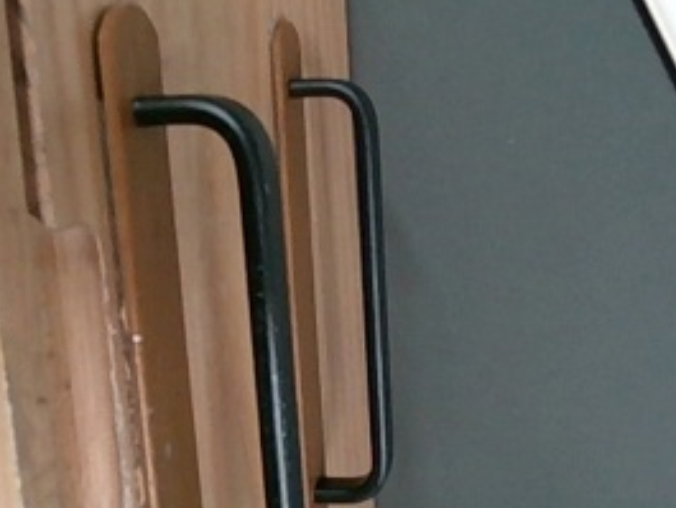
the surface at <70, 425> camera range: 8.2 inches
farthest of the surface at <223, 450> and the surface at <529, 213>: the surface at <529, 213>
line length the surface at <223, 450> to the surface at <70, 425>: 3.1 inches
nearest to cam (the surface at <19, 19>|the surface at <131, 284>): the surface at <19, 19>
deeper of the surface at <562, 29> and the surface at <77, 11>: the surface at <562, 29>
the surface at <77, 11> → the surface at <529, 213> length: 12.5 inches
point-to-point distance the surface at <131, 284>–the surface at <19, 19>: 2.5 inches
